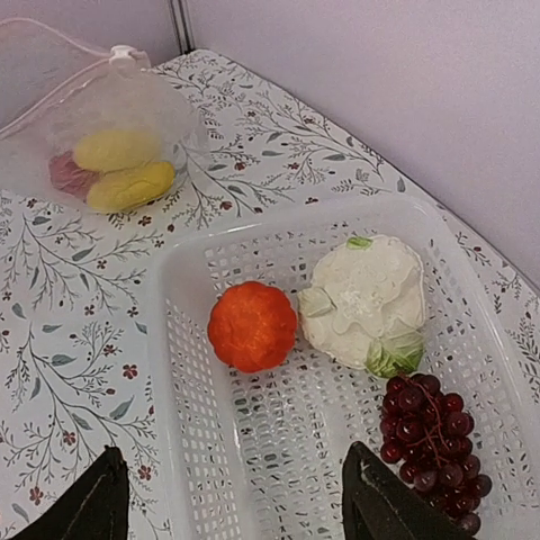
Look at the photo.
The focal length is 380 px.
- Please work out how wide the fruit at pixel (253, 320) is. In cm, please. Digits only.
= 7.6
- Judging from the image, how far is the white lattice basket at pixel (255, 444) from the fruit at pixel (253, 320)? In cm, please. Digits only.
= 11.6
